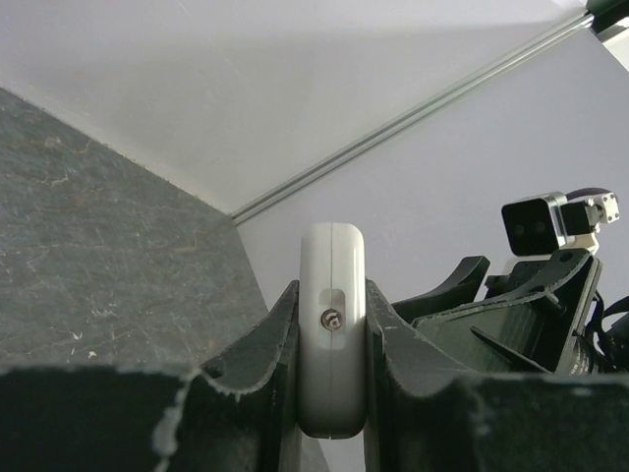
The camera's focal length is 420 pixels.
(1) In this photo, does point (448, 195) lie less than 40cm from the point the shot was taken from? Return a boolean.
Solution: false
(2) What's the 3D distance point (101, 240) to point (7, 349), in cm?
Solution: 20.8cm
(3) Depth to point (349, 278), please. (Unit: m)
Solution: 0.107m
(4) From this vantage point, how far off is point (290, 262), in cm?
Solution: 101.0cm
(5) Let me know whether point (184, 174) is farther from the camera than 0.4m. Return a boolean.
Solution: true
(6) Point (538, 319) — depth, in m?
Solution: 0.229m
